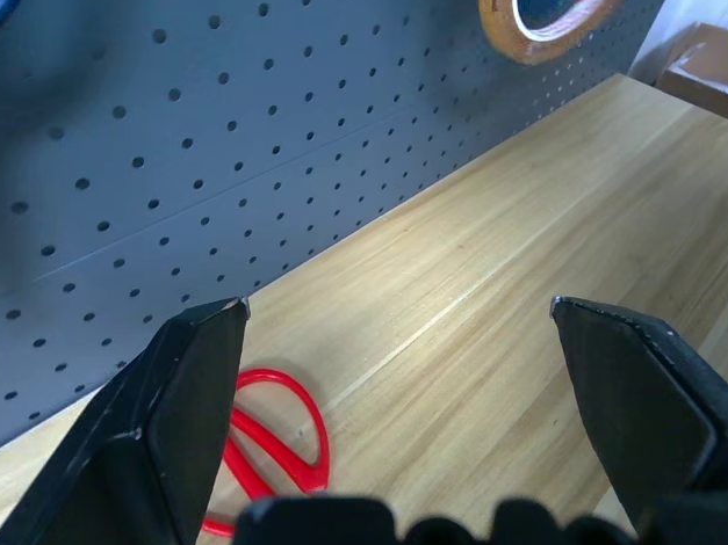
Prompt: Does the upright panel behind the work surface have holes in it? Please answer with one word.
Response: Yes

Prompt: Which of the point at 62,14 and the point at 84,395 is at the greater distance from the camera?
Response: point at 84,395

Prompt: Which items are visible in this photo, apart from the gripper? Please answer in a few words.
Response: Red-handled scissors, tape roll, pegboard, wooden tabletop, cardboard box.

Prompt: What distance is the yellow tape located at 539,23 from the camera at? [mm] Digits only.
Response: 252

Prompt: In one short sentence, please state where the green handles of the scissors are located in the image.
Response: The handles of the scissors are red, not green, and they are at the lower left.

